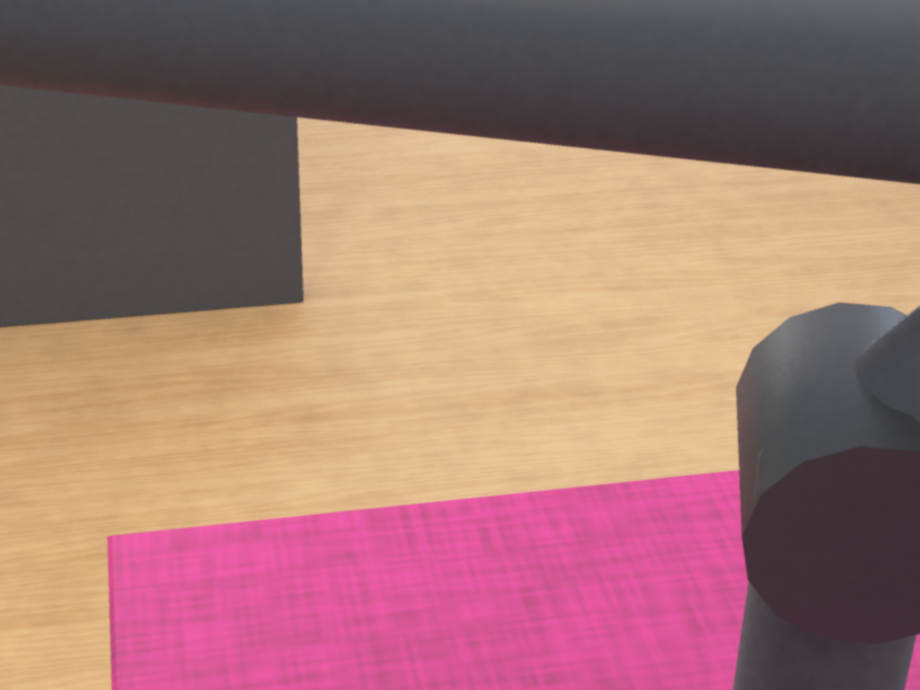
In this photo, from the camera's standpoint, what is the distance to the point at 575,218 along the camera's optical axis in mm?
2763

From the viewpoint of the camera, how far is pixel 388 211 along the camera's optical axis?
2.772 metres

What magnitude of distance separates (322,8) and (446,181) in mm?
2493

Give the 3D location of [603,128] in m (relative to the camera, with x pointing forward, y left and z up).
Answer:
(0.367, -0.031, 0.048)

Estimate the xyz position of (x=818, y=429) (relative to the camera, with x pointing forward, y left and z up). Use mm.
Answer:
(353, -76, -18)

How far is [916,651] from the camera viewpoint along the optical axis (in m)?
0.579

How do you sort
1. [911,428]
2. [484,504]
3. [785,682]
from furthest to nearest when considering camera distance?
[484,504], [785,682], [911,428]

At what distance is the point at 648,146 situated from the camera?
369 millimetres

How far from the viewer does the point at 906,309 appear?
8.324 ft

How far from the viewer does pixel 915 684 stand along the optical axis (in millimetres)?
565

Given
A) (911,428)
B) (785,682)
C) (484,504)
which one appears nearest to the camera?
(911,428)

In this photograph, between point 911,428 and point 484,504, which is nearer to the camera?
point 911,428

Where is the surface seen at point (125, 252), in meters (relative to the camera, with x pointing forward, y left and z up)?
(2.412, 0.482, 0.133)

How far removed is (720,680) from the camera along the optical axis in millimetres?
565

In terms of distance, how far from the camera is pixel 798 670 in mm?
390

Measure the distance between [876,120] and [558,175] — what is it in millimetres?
2570

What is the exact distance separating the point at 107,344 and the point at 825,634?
2124 mm

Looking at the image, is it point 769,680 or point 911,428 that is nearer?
point 911,428

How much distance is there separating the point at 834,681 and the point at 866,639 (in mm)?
23

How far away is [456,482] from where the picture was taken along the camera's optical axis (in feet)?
7.047

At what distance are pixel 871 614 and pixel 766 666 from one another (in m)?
0.040

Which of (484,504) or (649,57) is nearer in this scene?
(649,57)

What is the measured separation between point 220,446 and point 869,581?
1889mm
